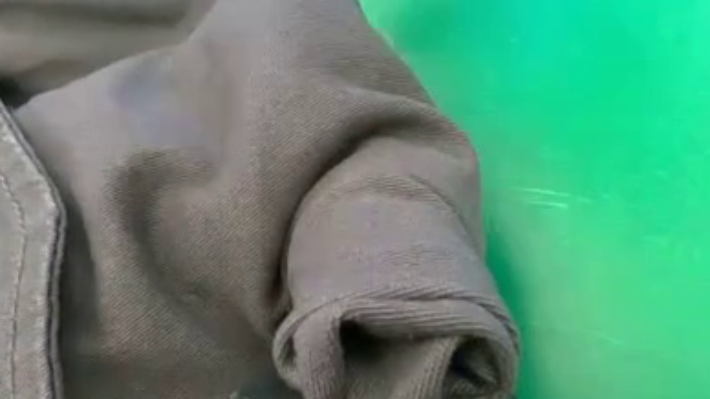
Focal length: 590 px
Could you check which is nearer to the camera, the spot at pixel (328, 392) or the spot at pixel (482, 46)?
the spot at pixel (328, 392)

Less than 7 centimeters from the camera: is that where the spot at pixel (304, 176) is? Answer yes or no.
no

Estimate depth: the spot at pixel (650, 255).
12 centimeters

Determine whether the spot at pixel (348, 308) is located at a distance greater than 10 centimeters from the camera. Answer yes or no.
no

